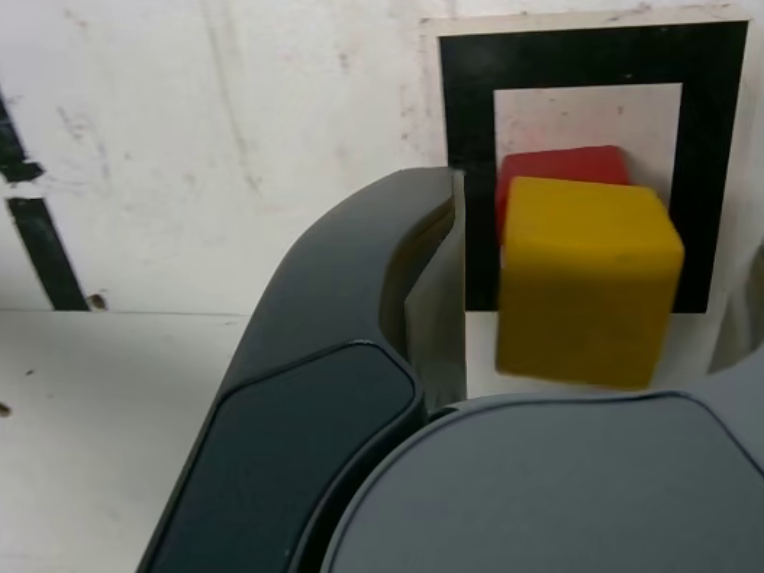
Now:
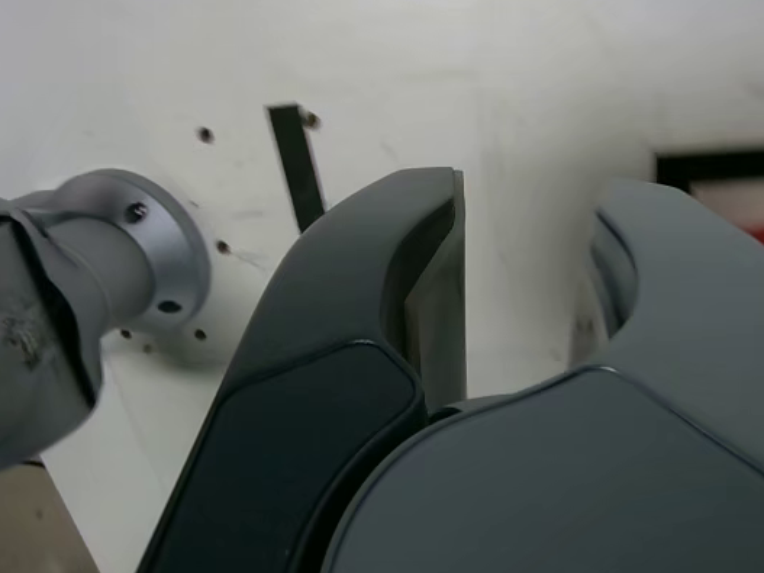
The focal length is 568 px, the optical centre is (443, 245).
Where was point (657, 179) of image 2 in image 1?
[443, 72]
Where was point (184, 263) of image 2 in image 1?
out of view
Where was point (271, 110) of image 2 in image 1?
out of view
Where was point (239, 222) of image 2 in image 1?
out of view
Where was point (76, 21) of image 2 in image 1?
out of view
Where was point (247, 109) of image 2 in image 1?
out of view
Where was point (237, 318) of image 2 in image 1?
out of view
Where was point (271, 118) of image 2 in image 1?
out of view
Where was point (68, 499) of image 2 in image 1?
out of view
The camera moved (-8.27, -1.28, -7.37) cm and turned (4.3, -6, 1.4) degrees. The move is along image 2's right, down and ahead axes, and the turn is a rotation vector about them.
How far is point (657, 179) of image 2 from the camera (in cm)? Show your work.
Match in image 1: (443, 72)
Lens distortion: small
Corrected for the turn = (443, 72) rotated by (-4.3, 6, -1.4) degrees = (498, 116)
Disparity in x = 498 − 657 = -159 px
Pixels from centre = 498 − 443 = 55 px
Depth = (focal length × move right − pixels from centre × move ahead) / disparity = (568 × (-8.27) − 55 × (-7.37)) / (-159) = (-4697.36 − (-405.35)) / (-159) = -4292.01 / (-159) = 27.0 cm
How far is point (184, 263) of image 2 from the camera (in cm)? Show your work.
Match in image 1: out of view, so can't triangulate
Estimated depth ≈ 33.7 cm
